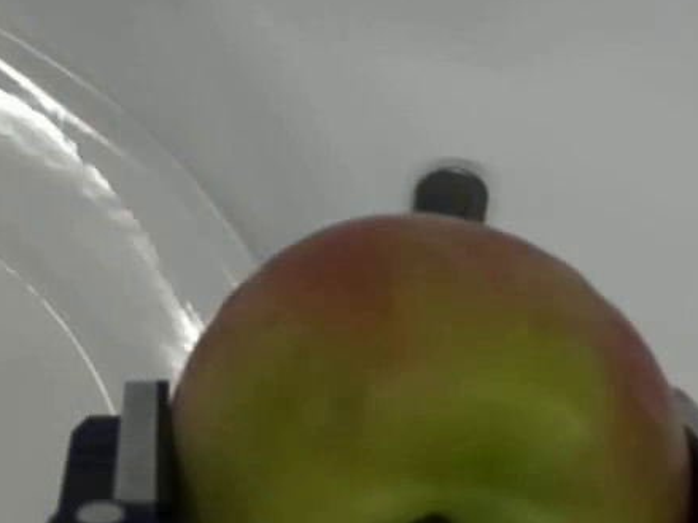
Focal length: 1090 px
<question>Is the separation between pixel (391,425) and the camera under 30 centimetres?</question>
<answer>yes</answer>
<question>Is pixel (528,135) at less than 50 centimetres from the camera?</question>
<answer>yes</answer>
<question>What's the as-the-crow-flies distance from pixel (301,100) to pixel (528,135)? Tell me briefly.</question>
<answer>Looks like 5 centimetres.</answer>
